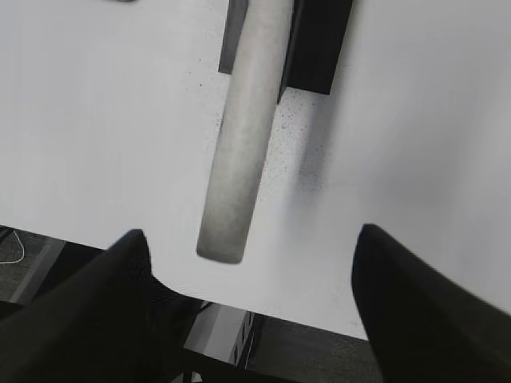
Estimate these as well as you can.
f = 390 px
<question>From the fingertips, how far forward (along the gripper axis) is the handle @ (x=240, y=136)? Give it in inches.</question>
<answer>1.2 in forward.</answer>
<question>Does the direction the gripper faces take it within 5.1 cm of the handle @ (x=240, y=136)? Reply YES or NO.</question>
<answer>YES.</answer>
